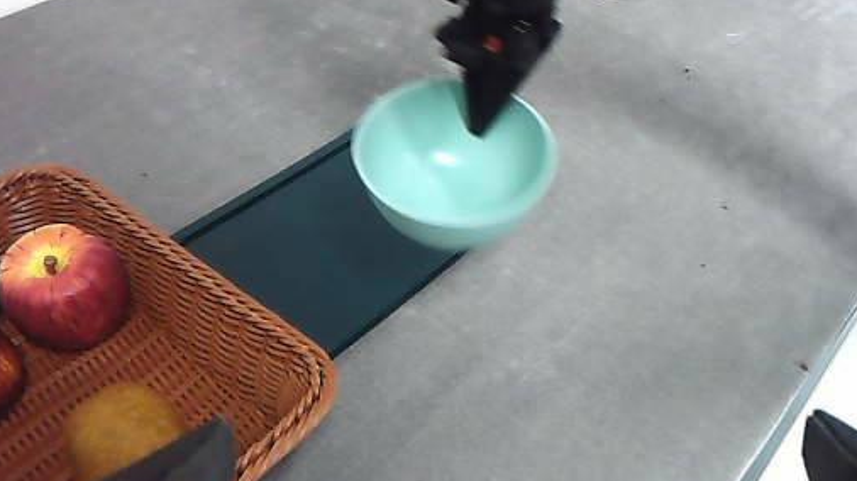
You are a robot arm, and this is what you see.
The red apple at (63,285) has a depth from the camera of 17.7 inches.
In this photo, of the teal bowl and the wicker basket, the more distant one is the teal bowl.
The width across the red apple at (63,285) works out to 3.0 inches.
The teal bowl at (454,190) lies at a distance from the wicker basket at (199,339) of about 8.1 inches.
